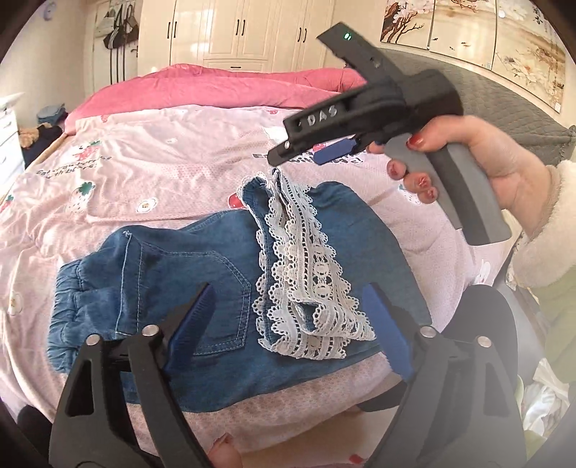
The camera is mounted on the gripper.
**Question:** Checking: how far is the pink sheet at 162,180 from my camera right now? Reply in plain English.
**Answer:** The scene depth at the pink sheet at 162,180 is 318 mm.

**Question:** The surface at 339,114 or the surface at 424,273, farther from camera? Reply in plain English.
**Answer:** Between the surface at 339,114 and the surface at 424,273, the greater distance from the camera belongs to the surface at 424,273.

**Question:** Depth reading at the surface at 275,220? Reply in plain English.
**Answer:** The estimated depth of the surface at 275,220 from the camera is 220 mm.

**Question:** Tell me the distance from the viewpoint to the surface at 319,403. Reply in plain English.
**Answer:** The camera is separated from the surface at 319,403 by 151 mm.

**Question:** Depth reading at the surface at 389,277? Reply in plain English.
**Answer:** In this image, the depth of the surface at 389,277 is roughly 206 mm.

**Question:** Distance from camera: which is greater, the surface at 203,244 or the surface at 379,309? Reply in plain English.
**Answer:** Of the pair the surface at 203,244 and the surface at 379,309, the one farther out is the surface at 203,244.

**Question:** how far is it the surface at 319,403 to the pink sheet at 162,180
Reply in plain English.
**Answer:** The surface at 319,403 and the pink sheet at 162,180 sit about 372 mm from each other.

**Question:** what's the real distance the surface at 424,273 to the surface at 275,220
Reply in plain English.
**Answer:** In the real scene, the surface at 424,273 and the surface at 275,220 are separated by 201 mm, point to point.

